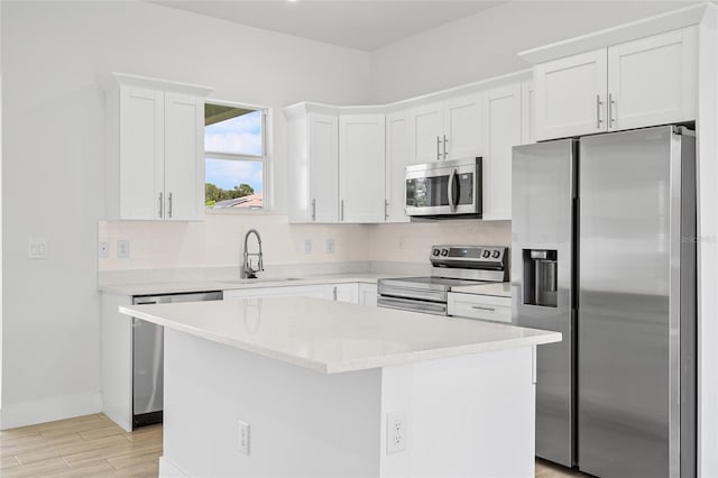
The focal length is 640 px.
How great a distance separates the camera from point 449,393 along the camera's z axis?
207cm

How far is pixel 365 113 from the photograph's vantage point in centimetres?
539

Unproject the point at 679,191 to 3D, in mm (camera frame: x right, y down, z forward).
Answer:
(1485, -221, 2973)

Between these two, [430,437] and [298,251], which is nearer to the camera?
[430,437]

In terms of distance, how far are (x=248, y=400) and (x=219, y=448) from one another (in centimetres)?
36

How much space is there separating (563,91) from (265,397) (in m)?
2.33

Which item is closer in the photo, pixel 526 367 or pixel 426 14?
pixel 526 367

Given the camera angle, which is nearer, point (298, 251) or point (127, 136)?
point (127, 136)

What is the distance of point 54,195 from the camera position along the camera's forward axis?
4363 millimetres

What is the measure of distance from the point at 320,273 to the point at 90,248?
1981 millimetres

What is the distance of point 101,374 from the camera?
4.54m

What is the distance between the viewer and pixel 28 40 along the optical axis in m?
4.27

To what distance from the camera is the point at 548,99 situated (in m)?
3.63

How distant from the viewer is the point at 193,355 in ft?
9.80

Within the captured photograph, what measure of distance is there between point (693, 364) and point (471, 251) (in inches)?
81.1

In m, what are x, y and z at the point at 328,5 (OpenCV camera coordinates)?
(-0.23, -1.78, 4.88)

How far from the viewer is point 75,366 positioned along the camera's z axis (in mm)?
4449

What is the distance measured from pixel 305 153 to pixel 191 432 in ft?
9.28

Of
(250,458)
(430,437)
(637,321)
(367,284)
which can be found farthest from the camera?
(367,284)

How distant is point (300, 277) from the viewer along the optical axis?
5.42 m

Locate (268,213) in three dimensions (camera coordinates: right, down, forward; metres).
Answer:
(-0.76, -0.21, 5.41)

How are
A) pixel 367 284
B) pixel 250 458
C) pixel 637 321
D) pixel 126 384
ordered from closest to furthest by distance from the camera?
1. pixel 250 458
2. pixel 637 321
3. pixel 126 384
4. pixel 367 284

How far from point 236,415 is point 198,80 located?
3157mm
